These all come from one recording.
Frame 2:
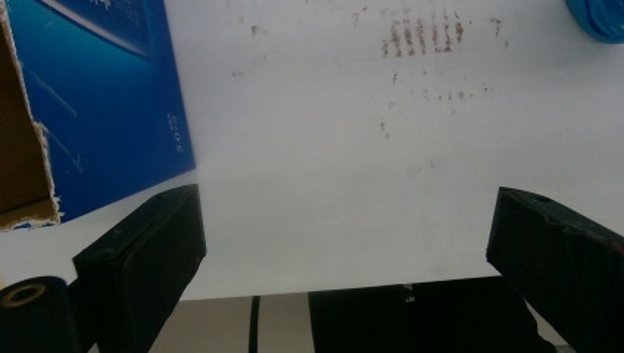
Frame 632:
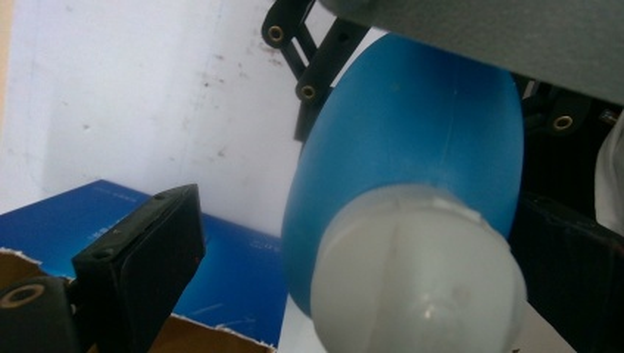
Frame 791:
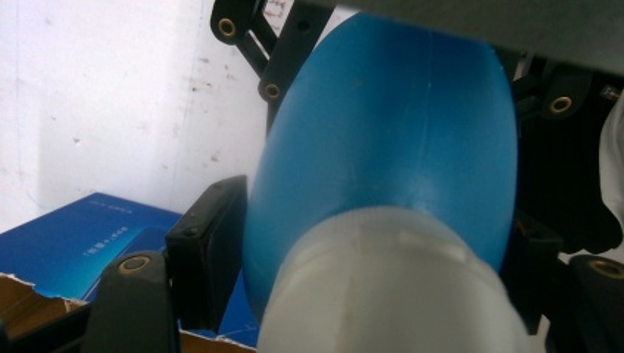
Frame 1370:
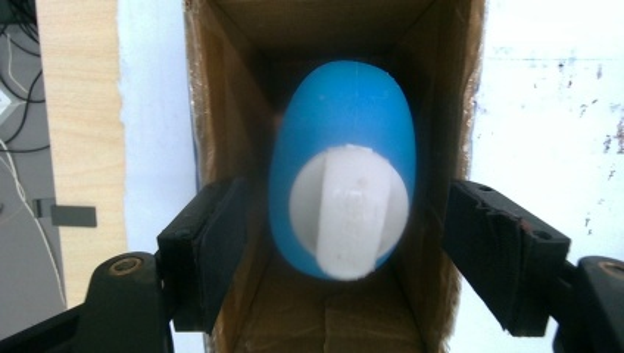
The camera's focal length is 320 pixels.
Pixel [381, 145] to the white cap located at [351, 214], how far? Looks like 1.3 in.
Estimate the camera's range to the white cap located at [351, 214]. Maybe 3.2 in.
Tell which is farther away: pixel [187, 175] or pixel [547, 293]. Pixel [187, 175] is further away.
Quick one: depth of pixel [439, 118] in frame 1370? Somewhere near 5.0 in.
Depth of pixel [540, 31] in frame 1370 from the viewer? That's 10.1 in.
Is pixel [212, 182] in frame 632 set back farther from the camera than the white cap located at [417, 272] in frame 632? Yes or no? Yes
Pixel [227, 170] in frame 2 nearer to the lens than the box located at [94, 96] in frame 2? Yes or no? No
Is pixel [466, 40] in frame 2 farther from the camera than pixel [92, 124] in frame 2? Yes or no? Yes
